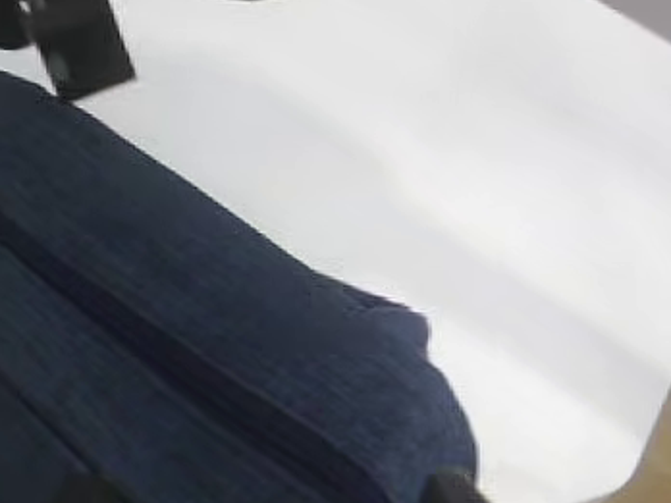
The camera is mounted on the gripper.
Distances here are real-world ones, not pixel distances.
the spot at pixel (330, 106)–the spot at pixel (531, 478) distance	10.1 inches
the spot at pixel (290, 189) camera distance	21.4 inches
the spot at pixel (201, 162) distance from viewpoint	21.0 inches
